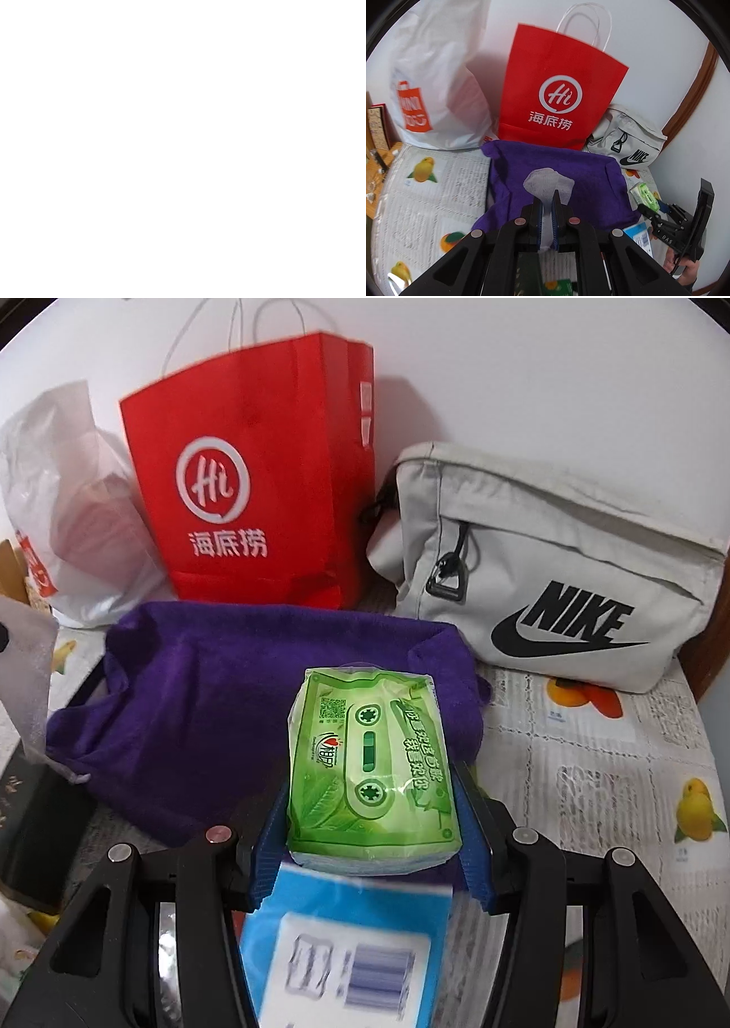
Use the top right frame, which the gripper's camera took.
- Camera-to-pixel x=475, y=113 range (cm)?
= 23.7
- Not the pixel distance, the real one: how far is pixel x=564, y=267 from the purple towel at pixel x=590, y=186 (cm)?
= 20.5
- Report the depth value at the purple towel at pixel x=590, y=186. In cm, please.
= 33.4
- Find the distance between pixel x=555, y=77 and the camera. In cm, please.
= 22.4
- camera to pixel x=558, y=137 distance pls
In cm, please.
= 33.6
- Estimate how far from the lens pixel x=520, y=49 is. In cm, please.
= 18.1
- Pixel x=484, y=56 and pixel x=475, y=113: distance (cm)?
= 16.8
